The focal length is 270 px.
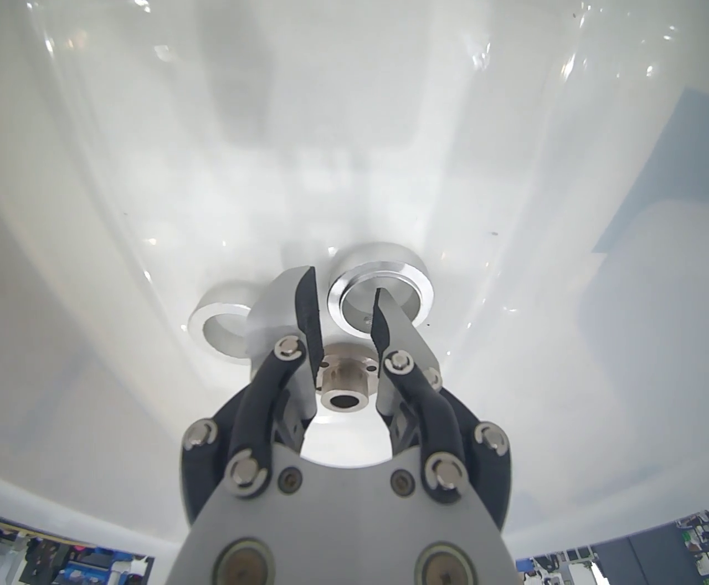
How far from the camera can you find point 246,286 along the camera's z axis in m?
0.136

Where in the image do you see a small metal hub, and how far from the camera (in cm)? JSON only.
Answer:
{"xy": [340, 383], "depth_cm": 15.6}

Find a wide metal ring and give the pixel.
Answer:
(383,265)

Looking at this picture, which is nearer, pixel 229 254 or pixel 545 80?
pixel 545 80

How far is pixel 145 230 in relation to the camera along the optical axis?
115 millimetres

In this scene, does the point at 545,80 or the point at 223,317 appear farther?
the point at 223,317

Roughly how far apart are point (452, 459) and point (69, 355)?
217mm

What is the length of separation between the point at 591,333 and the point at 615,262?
58mm

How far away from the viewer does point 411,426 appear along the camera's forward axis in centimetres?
7.5

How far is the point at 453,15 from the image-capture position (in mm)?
70

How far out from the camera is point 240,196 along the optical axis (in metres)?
0.106

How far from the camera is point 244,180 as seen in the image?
0.333 feet

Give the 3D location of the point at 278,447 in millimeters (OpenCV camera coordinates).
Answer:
(-17, 38, 65)

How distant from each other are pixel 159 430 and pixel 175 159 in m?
0.260

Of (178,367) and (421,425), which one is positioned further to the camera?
(178,367)

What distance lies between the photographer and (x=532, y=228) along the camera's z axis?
11.2 cm

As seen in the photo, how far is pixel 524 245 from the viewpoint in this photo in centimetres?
11.7

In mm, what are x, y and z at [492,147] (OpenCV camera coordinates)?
(53, -53, 92)
